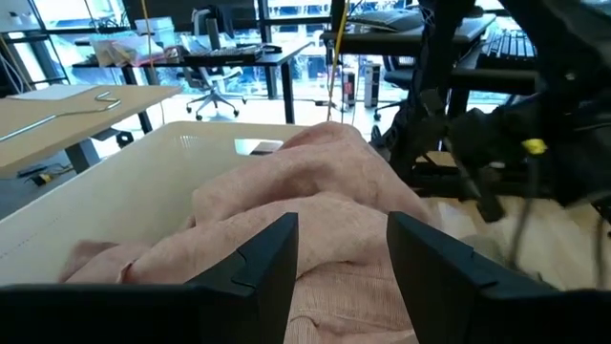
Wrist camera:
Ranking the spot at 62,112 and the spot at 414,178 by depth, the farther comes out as the spot at 62,112.
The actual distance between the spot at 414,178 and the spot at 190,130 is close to 49.6 cm.
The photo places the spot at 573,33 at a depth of 28.6 cm.
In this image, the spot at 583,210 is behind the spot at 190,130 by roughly 14.2 cm.
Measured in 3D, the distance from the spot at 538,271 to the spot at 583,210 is 23.8 cm.
